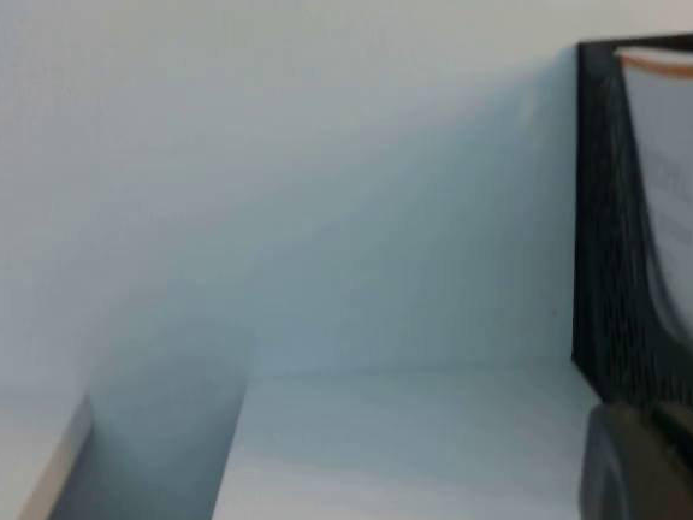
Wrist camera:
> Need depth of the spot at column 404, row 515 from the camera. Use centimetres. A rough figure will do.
Depth: 43 cm.
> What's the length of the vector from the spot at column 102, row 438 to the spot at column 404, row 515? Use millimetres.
Looks like 290 mm.
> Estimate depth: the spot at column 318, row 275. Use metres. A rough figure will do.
Estimated at 0.57 m.
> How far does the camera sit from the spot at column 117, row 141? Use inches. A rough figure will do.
It's roughly 21 in from the lens.
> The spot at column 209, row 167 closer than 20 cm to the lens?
nope
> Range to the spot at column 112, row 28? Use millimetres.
Somewhere near 498 mm.
